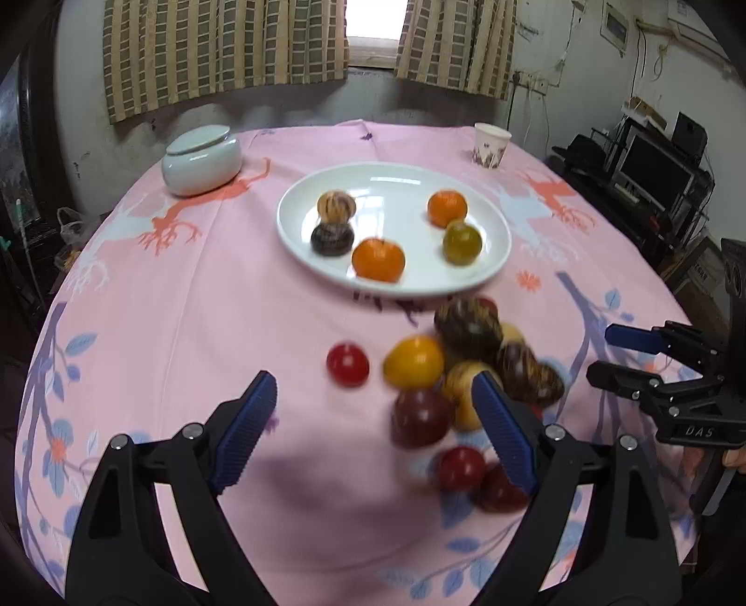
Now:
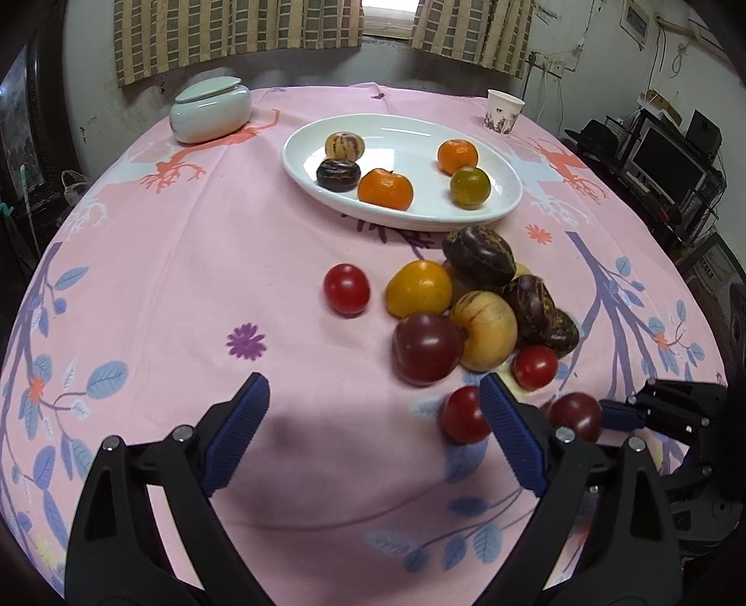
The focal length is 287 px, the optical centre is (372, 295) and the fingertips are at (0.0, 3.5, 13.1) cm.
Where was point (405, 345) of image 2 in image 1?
[403, 416]
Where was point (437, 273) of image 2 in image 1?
[429, 349]
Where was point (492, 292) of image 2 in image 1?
[480, 361]
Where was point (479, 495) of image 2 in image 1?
[472, 535]
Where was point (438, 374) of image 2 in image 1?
[433, 438]
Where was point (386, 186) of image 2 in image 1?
[378, 259]
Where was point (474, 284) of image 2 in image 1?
[464, 354]
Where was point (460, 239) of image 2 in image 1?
[450, 317]
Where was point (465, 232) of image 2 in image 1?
[455, 309]
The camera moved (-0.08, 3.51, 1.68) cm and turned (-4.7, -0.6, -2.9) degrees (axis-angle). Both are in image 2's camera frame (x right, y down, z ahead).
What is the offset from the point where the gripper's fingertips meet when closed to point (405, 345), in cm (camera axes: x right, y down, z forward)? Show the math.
Match in image 1: (403, 416)
Lens distortion: too large to triangulate
Estimated depth ~ 14.0 cm
Right of the camera = (x - centre x) * depth / focal length = (405 - 372) * 14.0 / 287 = 1.6 cm
Down from the camera = (y - centre y) * depth / focal length = (345 - 295) * 14.0 / 287 = 2.4 cm
Offset = (right, down, depth) - fingertips = (1.6, 2.4, 14.0) - (0.0, 3.5, 13.1) = (1.6, -1.1, 0.9) cm
Would closing now pinch that exact spot? maybe
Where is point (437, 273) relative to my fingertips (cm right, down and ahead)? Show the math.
Match in image 1: (429, 349)
Lens distortion: small
Without the rotation = (429, 349) rotated by (4.7, 0.6, 2.9) degrees = (429, 328)
Disparity in y = 328 - 273 = 55 px
Pixels from centre = 328 - 295 = 33 px
Depth = (focal length * move down - pixels from centre * move ahead) / disparity = (287 * 3.51 - 33 * 1.68) / 55 = (1007.37 - 55.44) / 55 = 951.93 / 55 = 17.3 cm
Right of the camera = (x - centre x) * depth / focal length = (437 - 372) * 17.3 / 287 = 3.9 cm
Down from the camera = (y - centre y) * depth / focal length = (273 - 295) * 17.3 / 287 = -1.3 cm
Offset = (right, down, depth) - fingertips = (3.9, -1.3, 17.3) - (0.0, 3.5, 13.1) = (3.9, -4.8, 4.2) cm
Would closing now pinch that exact spot? no
